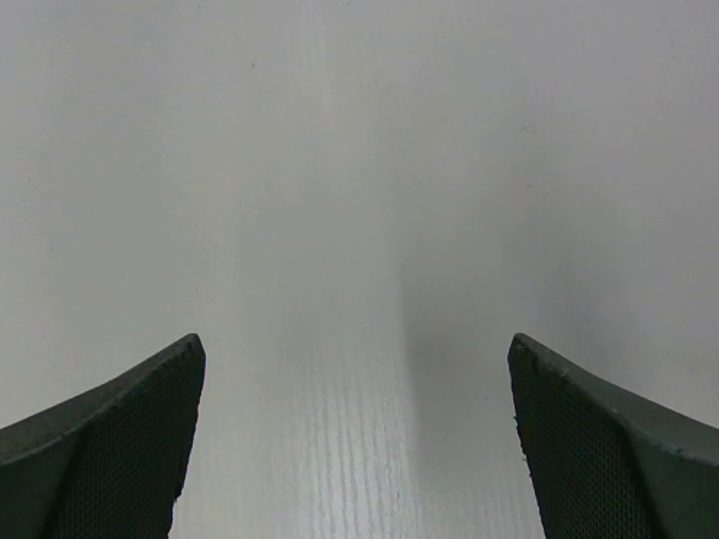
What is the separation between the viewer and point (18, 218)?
310 millimetres

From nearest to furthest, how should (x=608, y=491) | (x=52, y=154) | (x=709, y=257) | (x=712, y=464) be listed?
(x=712, y=464) → (x=608, y=491) → (x=709, y=257) → (x=52, y=154)

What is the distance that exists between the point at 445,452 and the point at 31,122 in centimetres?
29.1

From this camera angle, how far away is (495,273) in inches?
8.54

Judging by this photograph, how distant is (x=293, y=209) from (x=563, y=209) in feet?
0.372

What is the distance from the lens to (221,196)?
26.7cm

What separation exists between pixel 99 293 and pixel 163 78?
0.116 m

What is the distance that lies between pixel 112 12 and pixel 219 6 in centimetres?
7.4

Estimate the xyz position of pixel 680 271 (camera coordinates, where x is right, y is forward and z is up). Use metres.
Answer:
(0.112, 0.196, -0.001)

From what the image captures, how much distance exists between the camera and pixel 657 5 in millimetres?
217

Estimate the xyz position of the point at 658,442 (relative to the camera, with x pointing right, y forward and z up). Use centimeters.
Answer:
(4.2, 7.9, -2.4)

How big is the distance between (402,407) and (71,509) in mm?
149

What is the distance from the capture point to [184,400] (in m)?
0.134

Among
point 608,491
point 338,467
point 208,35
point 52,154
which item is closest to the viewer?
point 608,491

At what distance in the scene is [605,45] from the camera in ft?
0.725

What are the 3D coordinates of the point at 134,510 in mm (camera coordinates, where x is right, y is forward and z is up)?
(-42, 104, -45)

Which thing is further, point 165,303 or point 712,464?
point 165,303

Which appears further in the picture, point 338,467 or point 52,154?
point 52,154

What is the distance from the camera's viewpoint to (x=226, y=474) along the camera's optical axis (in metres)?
0.237

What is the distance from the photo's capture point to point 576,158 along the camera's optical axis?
8.50 inches

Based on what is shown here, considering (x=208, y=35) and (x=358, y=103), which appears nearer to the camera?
(x=358, y=103)

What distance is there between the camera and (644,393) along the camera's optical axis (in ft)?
0.629

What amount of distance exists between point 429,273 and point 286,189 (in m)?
0.078
